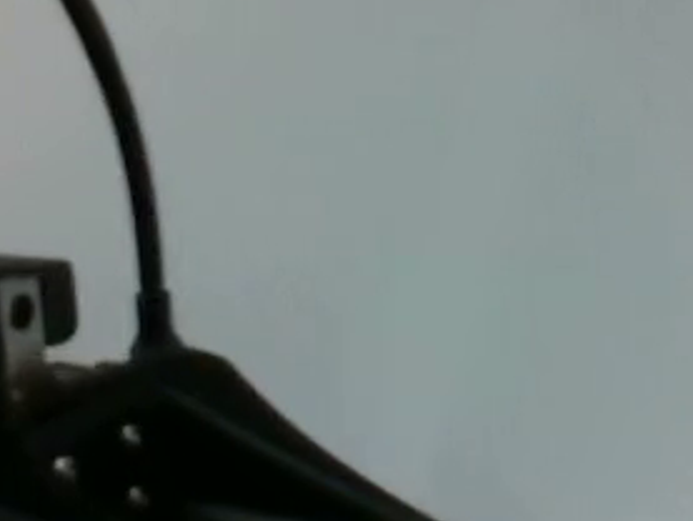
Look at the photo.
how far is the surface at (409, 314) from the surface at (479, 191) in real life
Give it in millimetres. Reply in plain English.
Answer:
The surface at (479, 191) and the surface at (409, 314) sit about 56 millimeters from each other.
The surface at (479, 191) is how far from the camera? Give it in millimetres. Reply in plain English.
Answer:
In this image, the depth of the surface at (479, 191) is roughly 583 millimeters.
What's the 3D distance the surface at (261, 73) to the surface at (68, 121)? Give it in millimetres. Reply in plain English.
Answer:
The vector from the surface at (261, 73) to the surface at (68, 121) has a length of 84 millimeters.
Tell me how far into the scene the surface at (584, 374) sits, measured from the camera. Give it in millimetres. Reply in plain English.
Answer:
Along the camera's viewing axis, the surface at (584, 374) is 577 millimeters out.
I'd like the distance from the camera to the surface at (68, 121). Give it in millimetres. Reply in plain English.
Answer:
The surface at (68, 121) lies at roughly 627 millimeters from the camera.
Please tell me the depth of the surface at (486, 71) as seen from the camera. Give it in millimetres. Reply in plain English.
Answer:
The estimated depth of the surface at (486, 71) from the camera is 578 millimeters.
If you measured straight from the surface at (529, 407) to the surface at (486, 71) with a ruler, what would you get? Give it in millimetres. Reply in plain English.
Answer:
distance from the surface at (529, 407) to the surface at (486, 71) is roughly 130 millimeters
